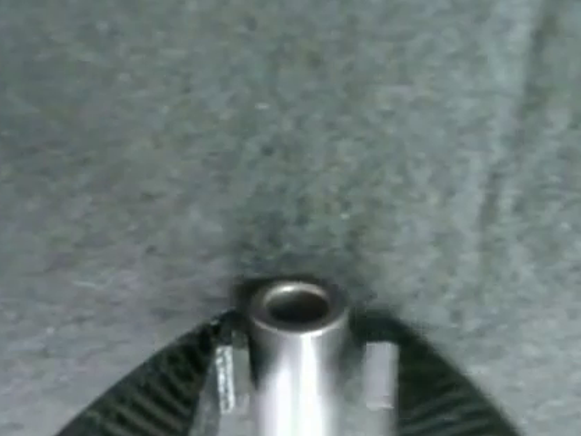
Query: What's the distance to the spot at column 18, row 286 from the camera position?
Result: 14.0 cm.
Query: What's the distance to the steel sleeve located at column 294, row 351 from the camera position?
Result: 12.1 cm.
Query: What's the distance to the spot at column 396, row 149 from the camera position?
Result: 12.6 cm.
